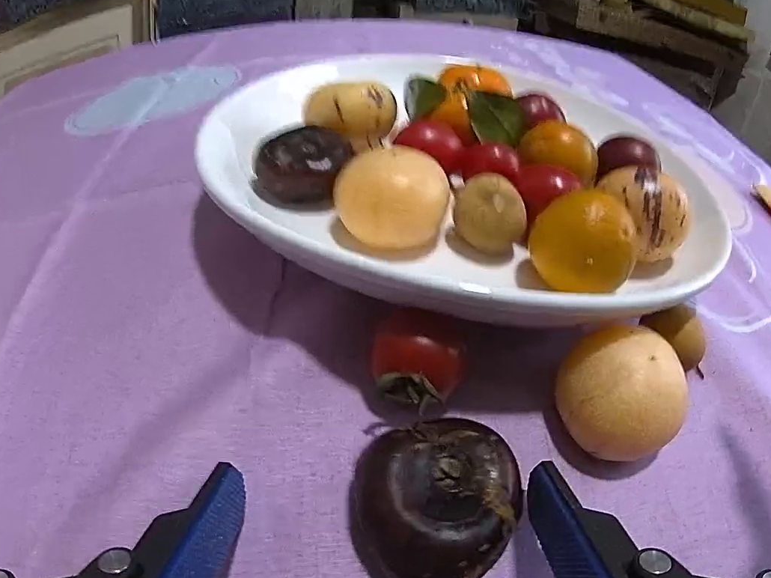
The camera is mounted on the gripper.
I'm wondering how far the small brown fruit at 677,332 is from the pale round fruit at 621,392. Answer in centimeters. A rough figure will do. 5 cm.
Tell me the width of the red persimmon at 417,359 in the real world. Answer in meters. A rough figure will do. 0.03 m.
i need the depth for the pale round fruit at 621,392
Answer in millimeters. 119 mm.
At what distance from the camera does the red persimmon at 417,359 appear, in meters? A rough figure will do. 0.13 m.
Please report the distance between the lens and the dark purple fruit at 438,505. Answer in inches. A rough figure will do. 4 in.
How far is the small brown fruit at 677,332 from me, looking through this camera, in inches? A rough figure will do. 6 in.
